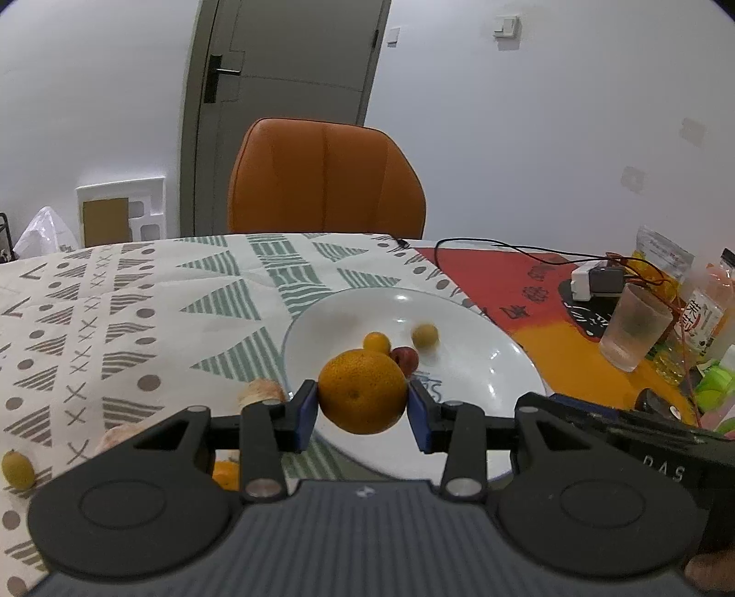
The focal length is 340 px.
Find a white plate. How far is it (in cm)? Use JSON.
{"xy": [476, 365], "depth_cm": 29.5}
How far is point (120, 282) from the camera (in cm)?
30.4
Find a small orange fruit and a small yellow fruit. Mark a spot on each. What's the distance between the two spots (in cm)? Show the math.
Small orange fruit: at (363, 394), depth ≈ 12.6 cm
Small yellow fruit: at (376, 340), depth ≈ 27.8 cm
Gap across the image ≈ 1.1 cm
Depth gap = 27.8 - 12.6 = 15.2 cm
Straight-line distance = sqrt(gap across the image^2 + depth gap^2) = sqrt(1.1^2 + 15.2^2) = 15.2 cm
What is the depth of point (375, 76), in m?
1.423
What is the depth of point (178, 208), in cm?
140.3
